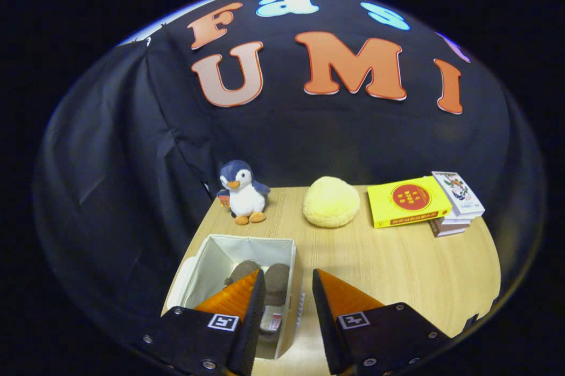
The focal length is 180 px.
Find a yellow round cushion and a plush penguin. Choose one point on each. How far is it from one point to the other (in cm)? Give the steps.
Yellow round cushion: at (330, 201), depth: about 46.1 cm
Plush penguin: at (243, 192), depth: about 52.4 cm
Offset in the image plane: about 25.3 cm
Depth offset = 52.4 - 46.1 = 6.3 cm
Distance = sqrt(offset in the image plane^2 + depth offset^2) = sqrt(25.3^2 + 6.3^2) = 26.1 cm
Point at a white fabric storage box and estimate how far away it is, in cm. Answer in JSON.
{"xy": [218, 257], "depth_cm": 36.0}
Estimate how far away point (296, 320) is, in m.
0.303
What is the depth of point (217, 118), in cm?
64.1
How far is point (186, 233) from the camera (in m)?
0.859
